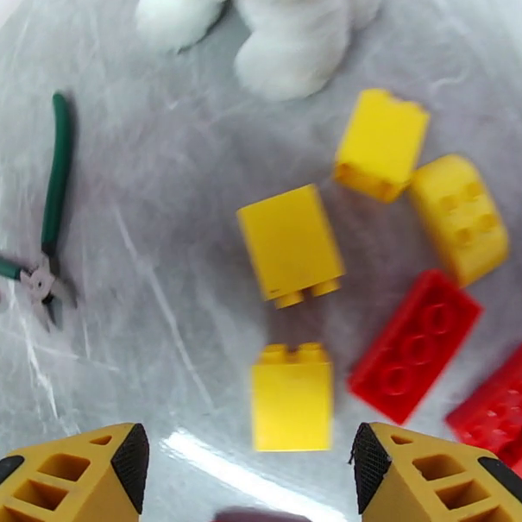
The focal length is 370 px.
Q: Should you shift left or right to be lined up with the yellow lego at <292, 382>? Tell me briefly.
A: Right, as far as I can tell.
Q: how much do we translate the arm in the plane normal to the approach direction to target the yellow plain-faced block at <383, 140>
Answer in a sentence.
A: Shift it 56 mm right and 66 mm up.
